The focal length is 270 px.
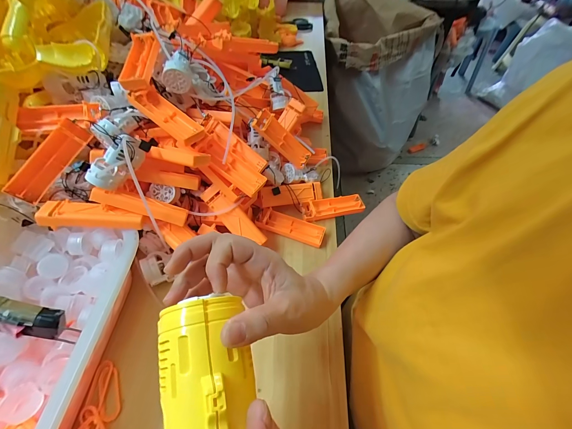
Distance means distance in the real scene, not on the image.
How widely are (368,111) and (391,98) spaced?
0.369 feet

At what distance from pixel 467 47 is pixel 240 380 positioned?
1763 mm

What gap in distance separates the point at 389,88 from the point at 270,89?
2.935ft

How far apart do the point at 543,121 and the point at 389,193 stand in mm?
1304

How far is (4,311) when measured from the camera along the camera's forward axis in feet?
0.840

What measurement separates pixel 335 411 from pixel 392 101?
1223 millimetres

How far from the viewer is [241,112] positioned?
0.415 meters

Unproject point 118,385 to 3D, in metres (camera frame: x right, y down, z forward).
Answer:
(-0.191, 0.195, 0.309)

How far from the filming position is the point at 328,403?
1.016 ft

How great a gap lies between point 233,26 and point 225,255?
2.532 ft

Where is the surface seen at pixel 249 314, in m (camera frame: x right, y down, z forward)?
(-0.024, 0.067, 0.180)

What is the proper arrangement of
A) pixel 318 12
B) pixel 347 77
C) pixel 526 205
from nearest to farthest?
pixel 526 205 < pixel 347 77 < pixel 318 12

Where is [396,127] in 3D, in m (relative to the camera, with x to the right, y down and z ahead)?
(0.518, -0.411, 1.274)

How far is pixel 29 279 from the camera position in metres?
0.308

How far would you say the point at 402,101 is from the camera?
47.67 inches

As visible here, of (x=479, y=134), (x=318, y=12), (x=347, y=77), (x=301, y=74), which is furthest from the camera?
(x=318, y=12)

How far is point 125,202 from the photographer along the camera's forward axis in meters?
0.330

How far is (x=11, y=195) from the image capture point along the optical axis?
31.3 centimetres

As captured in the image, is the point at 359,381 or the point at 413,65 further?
the point at 413,65

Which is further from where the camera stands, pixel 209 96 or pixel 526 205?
pixel 209 96

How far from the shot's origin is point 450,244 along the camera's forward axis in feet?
0.732

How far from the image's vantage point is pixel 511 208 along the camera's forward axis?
0.186m

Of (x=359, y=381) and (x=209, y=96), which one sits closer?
(x=359, y=381)
